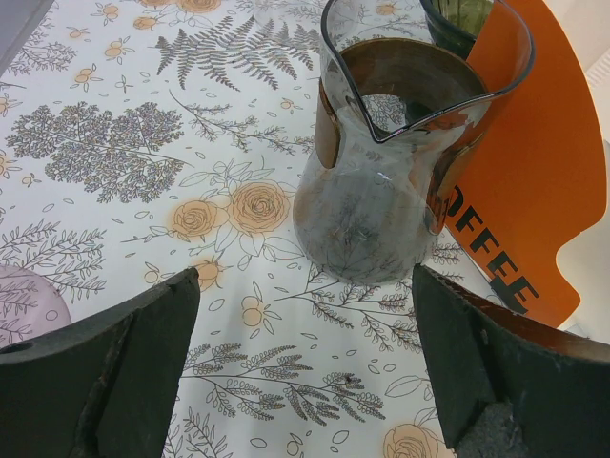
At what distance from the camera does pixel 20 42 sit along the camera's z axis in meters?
0.31

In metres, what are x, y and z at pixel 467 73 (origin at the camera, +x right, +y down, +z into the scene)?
(0.067, -0.067, 0.158)

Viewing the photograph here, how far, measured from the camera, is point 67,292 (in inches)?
8.18

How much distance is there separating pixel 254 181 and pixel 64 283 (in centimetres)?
12.6

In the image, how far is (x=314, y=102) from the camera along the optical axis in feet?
0.95

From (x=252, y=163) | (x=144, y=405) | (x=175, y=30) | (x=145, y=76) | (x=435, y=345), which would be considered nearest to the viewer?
(x=144, y=405)

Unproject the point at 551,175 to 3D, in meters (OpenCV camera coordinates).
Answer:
(0.101, -0.023, 0.155)

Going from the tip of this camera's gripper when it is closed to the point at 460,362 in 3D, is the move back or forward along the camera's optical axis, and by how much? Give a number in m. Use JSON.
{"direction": "back", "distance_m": 0.045}

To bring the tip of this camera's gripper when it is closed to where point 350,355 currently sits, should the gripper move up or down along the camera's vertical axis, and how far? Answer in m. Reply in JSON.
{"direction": "down", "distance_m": 0.047}

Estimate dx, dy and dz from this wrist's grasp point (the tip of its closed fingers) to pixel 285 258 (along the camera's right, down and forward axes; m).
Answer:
(-0.013, -0.003, 0.075)

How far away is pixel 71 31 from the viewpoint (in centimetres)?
32.0

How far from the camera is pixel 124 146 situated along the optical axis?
26.0cm

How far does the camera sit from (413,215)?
17.4 centimetres

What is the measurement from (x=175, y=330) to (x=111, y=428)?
0.04 metres

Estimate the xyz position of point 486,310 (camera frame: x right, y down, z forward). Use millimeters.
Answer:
(47, 21, 99)

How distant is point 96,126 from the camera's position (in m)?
0.27

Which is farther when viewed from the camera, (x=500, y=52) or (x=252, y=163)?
(x=252, y=163)

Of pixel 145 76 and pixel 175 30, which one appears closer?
pixel 145 76

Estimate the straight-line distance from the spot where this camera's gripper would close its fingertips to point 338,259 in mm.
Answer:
57

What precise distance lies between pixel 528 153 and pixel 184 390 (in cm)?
19.7

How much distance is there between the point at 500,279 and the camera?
0.678 feet

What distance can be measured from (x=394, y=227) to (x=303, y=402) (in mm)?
98

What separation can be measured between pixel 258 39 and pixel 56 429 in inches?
12.87

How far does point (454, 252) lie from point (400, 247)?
0.06 metres

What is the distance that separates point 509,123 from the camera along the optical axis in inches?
6.51

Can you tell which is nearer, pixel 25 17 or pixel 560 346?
pixel 560 346

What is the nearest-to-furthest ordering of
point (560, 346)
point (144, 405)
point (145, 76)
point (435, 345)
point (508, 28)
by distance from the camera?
point (560, 346) < point (144, 405) < point (435, 345) < point (508, 28) < point (145, 76)
